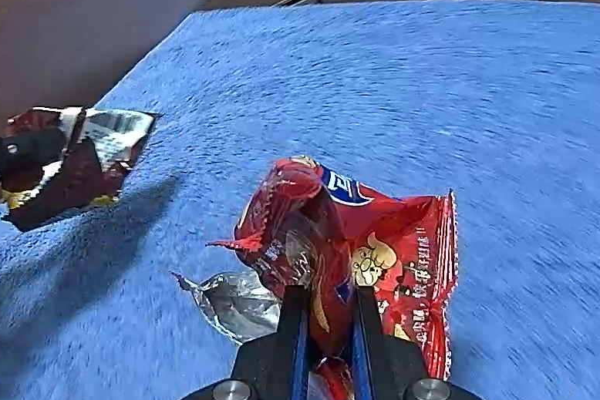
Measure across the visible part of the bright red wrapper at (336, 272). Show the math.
True size ≈ 5.6 cm
Endpoints: (327, 388), (344, 175)
Apparent size = sqrt((344 - 327)^2 + (388 - 175)^2) = 214 px
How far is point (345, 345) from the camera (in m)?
0.108
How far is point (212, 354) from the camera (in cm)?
21.9
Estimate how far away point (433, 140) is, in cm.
28.6
